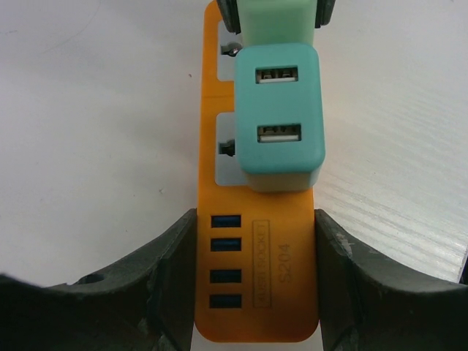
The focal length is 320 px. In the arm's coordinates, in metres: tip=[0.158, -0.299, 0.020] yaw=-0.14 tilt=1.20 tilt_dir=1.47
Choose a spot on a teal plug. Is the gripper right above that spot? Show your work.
Teal plug: at (277, 93)
Where the gripper would land: (258, 216)
Gap right in the image ≈ 0.014 m
Gap up in the image ≈ 0.023 m
Image right, in the arm's axes = (cos(yaw), sin(yaw)) = (cos(-0.14), sin(-0.14)) = (0.990, -0.140)
Image up, in the arm's axes = (-sin(yaw), cos(yaw)) = (0.140, 0.990)
Move = gap right × image right + gap up × image up = 0.014 × (0.990, -0.140) + 0.023 × (0.140, 0.990) = (0.017, 0.021) m
Goal = tip + move = (0.158, -0.299) + (0.017, 0.021) = (0.175, -0.278) m
Length of the move = √(0.017² + 0.021²) = 0.027 m
Lined up (within 0.02 m)? 0.027 ≥ 0.02, so no
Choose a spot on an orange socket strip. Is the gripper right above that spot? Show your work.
Orange socket strip: at (260, 310)
Where the gripper would land: (258, 216)
Gap right in the image ≈ 0.004 m
Gap up in the image ≈ -0.040 m
Image right, in the arm's axes = (cos(yaw), sin(yaw)) = (cos(-0.14), sin(-0.14)) = (0.990, -0.140)
Image up, in the arm's axes = (-sin(yaw), cos(yaw)) = (0.140, 0.990)
Move = gap right × image right + gap up × image up = 0.004 × (0.990, -0.140) + (-0.040) × (0.140, 0.990) = (-0.002, -0.040) m
Goal = tip + move = (0.158, -0.299) + (-0.002, -0.040) = (0.156, -0.339) m
Length of the move = √((-0.002)² + (-0.040)²) = 0.040 m
Lined up (within 0.02 m)? 0.040 ≥ 0.02, so no
